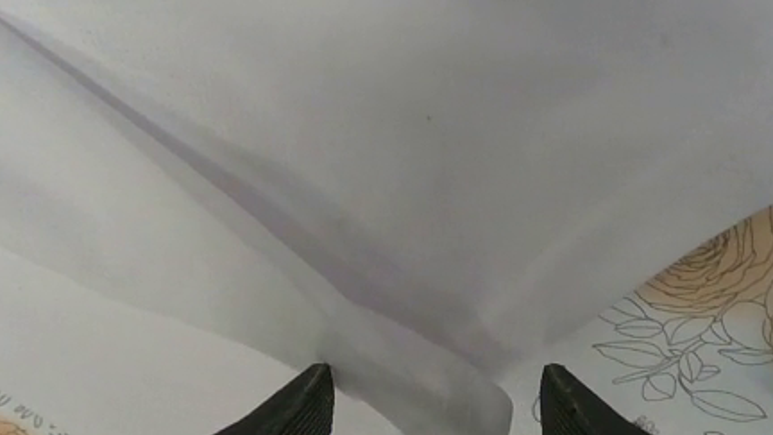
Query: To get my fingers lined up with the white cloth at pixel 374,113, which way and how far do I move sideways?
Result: Left: 1.3 centimeters
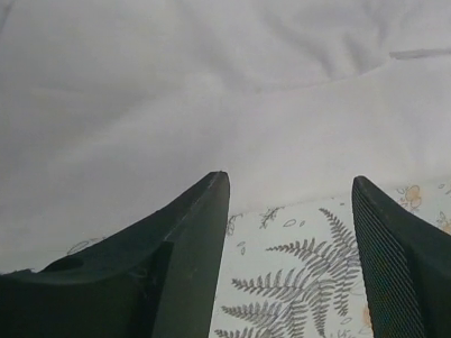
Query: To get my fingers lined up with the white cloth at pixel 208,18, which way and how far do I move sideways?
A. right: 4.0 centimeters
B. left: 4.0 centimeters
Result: B
